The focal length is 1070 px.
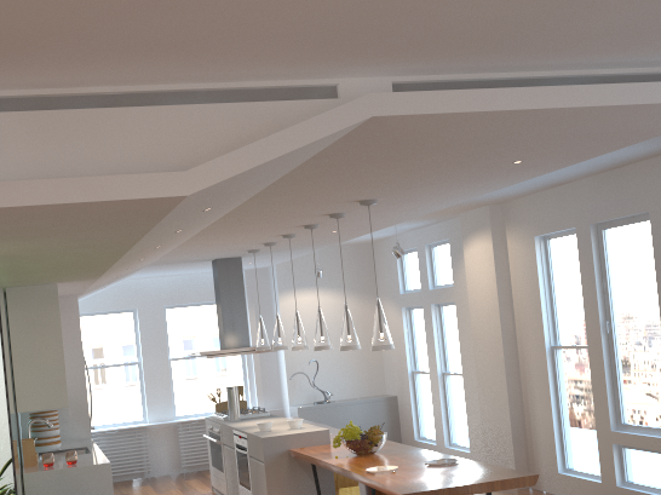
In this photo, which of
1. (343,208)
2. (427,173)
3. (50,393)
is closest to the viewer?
(427,173)

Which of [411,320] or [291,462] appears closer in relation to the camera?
[291,462]

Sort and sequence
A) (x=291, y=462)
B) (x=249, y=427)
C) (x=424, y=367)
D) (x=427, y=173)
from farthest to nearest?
(x=424, y=367)
(x=249, y=427)
(x=291, y=462)
(x=427, y=173)

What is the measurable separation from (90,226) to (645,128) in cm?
264

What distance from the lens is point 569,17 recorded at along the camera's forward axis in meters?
3.69

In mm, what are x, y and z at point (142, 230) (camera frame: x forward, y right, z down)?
(4997, -877, -78)

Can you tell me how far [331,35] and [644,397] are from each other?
18.3ft

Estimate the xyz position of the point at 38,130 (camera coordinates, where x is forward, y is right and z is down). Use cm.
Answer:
(391, -106, -42)

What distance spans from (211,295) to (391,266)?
7.90ft

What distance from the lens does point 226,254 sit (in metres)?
10.8

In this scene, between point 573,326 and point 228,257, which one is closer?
point 573,326

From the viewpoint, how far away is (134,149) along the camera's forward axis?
400 cm

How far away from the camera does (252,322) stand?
13.9 metres

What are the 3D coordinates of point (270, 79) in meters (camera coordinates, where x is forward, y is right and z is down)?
(4.15, -0.23, -0.64)

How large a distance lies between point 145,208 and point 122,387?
9806 millimetres

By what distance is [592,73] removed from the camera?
4567 millimetres

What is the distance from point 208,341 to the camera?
13988 mm

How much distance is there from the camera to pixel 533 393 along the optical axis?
989 cm

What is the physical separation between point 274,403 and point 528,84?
32.5ft

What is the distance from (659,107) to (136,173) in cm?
221

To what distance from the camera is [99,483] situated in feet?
27.5

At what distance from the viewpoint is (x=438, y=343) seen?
1216 centimetres

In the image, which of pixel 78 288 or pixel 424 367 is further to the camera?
pixel 424 367
